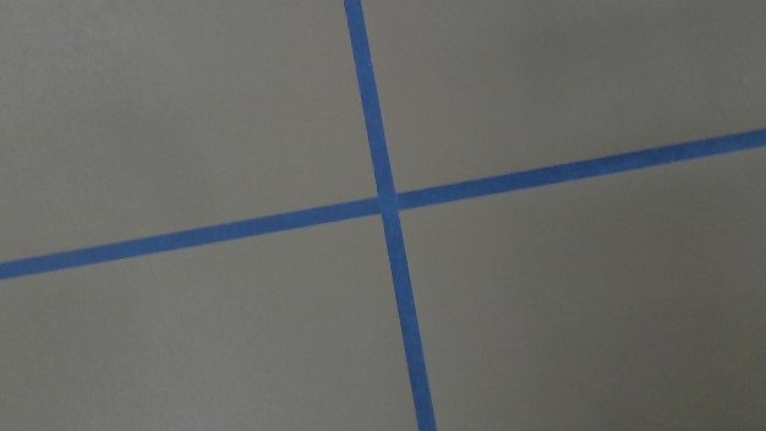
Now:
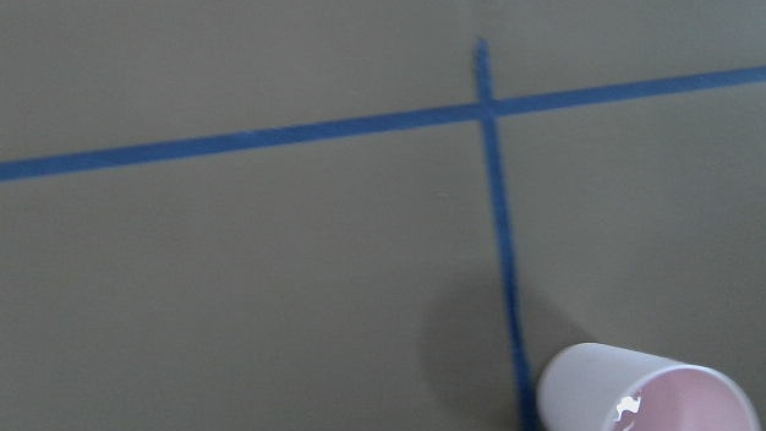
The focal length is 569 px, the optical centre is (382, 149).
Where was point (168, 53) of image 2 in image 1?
[669, 34]
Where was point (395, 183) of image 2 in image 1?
out of view
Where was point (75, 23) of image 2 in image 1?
[589, 19]
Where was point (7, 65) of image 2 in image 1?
[541, 60]
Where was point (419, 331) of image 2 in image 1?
out of view
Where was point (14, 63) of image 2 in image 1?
[546, 58]
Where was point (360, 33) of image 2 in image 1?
out of view
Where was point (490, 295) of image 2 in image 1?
out of view
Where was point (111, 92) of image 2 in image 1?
[627, 74]
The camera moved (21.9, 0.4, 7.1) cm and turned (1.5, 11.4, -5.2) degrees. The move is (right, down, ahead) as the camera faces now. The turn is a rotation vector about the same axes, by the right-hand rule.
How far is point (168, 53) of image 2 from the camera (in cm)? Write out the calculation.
In image 1: (669, 34)
Lens distortion: small
Without the rotation = (669, 34) rotated by (-1.5, -11.4, 5.2) degrees = (545, 77)
Shift in x = 545 − 168 = 377 px
Pixels from centre = 545 − 382 = 163 px
Depth = (focal length × move right − pixels from centre × move ahead) / shift = (569 × 21.9 − 163 × 7.1) / 377 = (12461.1 − 1157.3) / 377 = 11303.8 / 377 = 30.0 cm
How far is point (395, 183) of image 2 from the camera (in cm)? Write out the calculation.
In image 1: out of view, so can't triangulate
Estimated depth ≈ 31.5 cm
